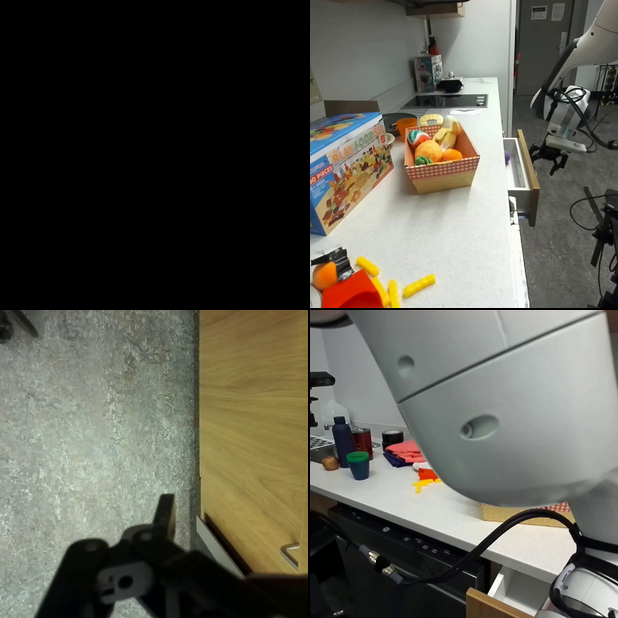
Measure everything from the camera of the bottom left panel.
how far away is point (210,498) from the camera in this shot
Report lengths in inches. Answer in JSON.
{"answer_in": 29.7}
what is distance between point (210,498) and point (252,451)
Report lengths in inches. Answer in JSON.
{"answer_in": 10.5}
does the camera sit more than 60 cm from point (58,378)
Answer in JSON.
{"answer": true}
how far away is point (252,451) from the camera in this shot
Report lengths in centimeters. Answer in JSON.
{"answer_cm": 51.1}
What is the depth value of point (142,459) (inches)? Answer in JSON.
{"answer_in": 35.2}
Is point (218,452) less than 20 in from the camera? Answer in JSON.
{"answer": false}
